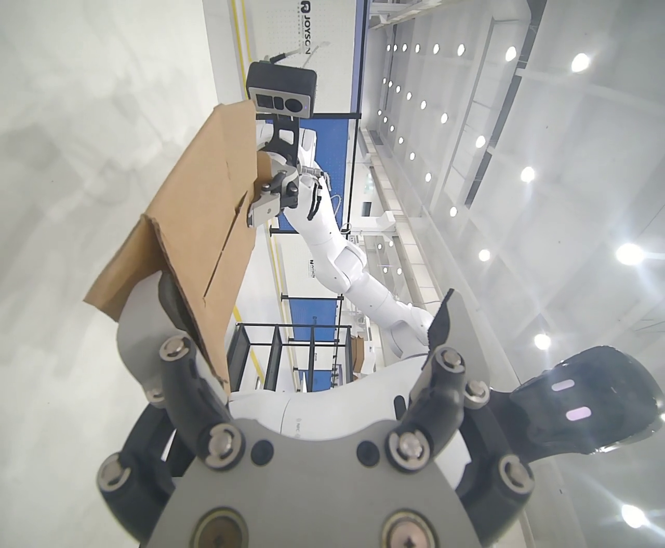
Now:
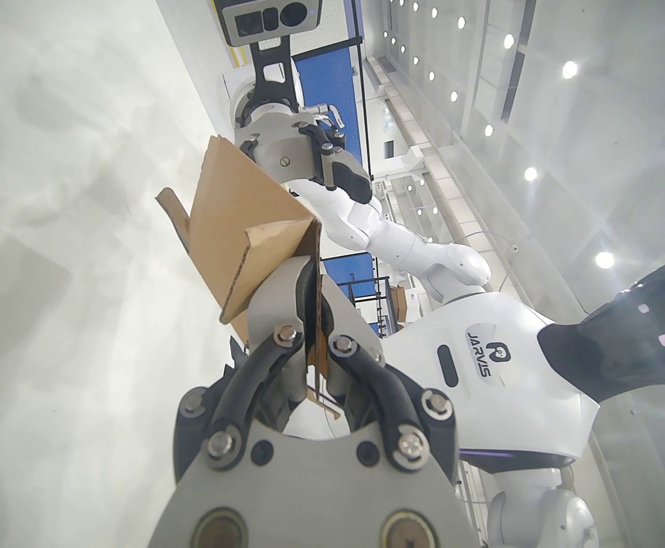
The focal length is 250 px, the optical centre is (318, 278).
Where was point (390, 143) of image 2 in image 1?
[368, 204]
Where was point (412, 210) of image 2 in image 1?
[379, 267]
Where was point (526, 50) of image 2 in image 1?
[493, 151]
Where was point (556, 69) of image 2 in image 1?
[515, 172]
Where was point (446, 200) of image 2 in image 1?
[409, 263]
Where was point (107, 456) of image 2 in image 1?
[75, 461]
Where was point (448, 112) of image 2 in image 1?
[421, 189]
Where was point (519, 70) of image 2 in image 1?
[485, 167]
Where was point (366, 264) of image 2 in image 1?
[330, 310]
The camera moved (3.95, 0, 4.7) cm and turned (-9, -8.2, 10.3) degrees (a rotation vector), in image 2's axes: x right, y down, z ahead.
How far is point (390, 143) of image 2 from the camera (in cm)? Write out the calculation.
Same point in image 1: (368, 204)
Lens distortion: small
With the camera's turn undone = (368, 204) rotated by (9, 8.2, -10.3) degrees = (392, 143)
Parallax in x = 392 − 390 = 2 px, too small to triangulate
Depth by eye ≈ 623.4 cm
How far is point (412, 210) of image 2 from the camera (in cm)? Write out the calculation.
Same point in image 1: (379, 267)
Lens distortion: small
With the camera's turn undone = (379, 267) rotated by (9, 8.2, -10.3) degrees = (413, 211)
Parallax in x = 413 − 412 = 1 px, too small to triangulate
Depth by eye ≈ 615.1 cm
